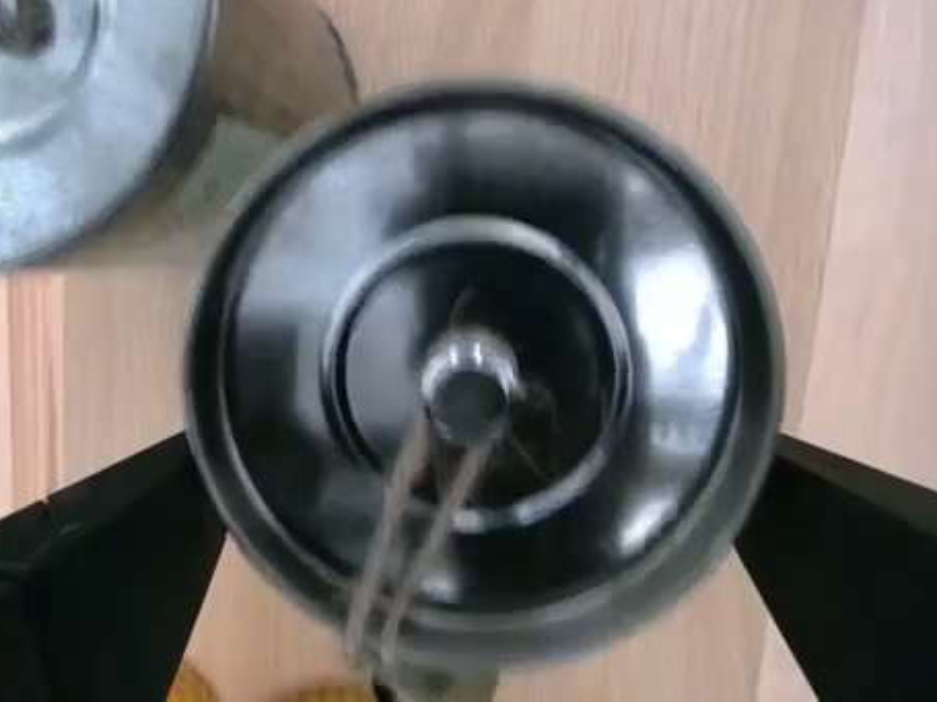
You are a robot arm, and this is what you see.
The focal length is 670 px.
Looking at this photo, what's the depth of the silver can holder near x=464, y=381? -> The distance from the camera to the silver can holder near x=464, y=381 comes out to 81 millimeters.
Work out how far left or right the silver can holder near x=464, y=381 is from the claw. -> The left-right offset of the silver can holder near x=464, y=381 with respect to the end effector is 5 millimeters left.
